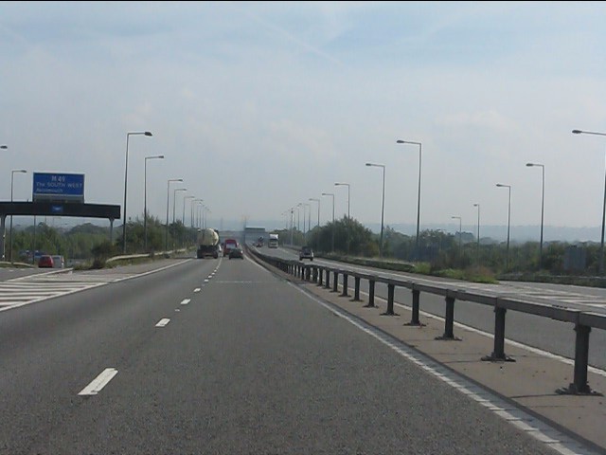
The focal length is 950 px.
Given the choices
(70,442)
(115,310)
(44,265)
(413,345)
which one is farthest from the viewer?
(44,265)

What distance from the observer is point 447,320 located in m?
18.4

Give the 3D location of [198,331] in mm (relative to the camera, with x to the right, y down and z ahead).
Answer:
(-2131, 2112, 19281)

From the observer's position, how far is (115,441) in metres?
8.63

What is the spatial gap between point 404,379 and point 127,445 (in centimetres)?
525

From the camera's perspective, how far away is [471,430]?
9406 mm

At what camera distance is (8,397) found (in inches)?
427

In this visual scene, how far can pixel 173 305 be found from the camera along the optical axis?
27141 mm

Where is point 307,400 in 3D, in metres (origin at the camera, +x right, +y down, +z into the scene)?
(0.05, 2.00, 10.95)

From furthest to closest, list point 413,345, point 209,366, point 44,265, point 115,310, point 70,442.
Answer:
point 44,265 → point 115,310 → point 413,345 → point 209,366 → point 70,442

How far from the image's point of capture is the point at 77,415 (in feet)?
32.2

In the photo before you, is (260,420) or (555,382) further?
(555,382)

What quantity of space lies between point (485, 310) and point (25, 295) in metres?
14.6

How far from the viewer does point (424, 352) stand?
1612 centimetres

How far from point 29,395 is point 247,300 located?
64.6ft

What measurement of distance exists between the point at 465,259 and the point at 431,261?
9.14 feet

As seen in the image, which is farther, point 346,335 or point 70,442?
point 346,335

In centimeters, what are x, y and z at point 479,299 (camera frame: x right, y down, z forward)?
(308, 125, 1650)

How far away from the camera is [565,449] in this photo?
871 cm

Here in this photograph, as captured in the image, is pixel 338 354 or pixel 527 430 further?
pixel 338 354

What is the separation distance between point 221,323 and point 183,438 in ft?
40.6

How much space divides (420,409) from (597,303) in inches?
917

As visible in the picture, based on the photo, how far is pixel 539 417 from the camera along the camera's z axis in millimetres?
10273
